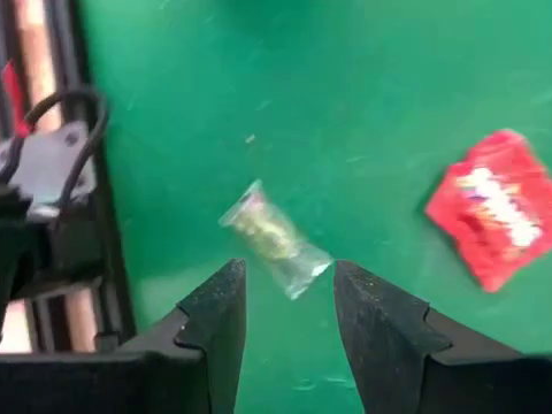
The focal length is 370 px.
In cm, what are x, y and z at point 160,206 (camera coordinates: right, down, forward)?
(-8.5, 0.0, 27.0)

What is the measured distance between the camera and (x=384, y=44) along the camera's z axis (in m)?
0.255

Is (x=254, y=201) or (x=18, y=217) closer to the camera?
(x=18, y=217)

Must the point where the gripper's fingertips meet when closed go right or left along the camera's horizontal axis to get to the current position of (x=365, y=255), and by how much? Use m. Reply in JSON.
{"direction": "right", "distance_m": 0.055}

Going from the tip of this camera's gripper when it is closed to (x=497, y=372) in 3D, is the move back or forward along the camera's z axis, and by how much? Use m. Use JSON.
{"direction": "back", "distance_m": 0.065}

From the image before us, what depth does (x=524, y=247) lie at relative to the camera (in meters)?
0.241

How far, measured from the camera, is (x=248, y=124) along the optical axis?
26.4cm

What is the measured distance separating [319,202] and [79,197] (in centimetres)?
16.8

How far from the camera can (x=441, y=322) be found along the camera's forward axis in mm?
70

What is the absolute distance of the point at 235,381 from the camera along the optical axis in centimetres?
8.7

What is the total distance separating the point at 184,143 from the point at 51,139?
0.094 m

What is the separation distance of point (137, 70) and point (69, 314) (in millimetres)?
192

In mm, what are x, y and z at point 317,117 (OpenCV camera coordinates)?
(28, -61, 259)

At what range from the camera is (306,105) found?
0.260m

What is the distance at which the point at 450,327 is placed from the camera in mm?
68

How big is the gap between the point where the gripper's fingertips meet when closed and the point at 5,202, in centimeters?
15.8

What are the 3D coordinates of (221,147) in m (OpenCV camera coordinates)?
(-0.040, -0.042, 0.266)

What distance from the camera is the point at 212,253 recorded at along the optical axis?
0.872ft

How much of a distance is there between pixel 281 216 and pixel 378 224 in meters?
0.066

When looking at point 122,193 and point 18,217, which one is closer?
point 18,217

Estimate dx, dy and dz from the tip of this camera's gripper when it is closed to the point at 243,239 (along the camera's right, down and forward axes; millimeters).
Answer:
(-28, 3, 153)

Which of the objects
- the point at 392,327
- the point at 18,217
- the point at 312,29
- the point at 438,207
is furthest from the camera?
the point at 312,29

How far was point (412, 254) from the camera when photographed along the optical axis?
0.826 ft

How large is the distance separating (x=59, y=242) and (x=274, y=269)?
0.139 m

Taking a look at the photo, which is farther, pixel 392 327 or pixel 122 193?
pixel 122 193

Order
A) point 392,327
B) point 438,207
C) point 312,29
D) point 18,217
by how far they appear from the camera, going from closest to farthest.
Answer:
point 392,327
point 18,217
point 438,207
point 312,29

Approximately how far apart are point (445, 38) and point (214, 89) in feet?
0.522
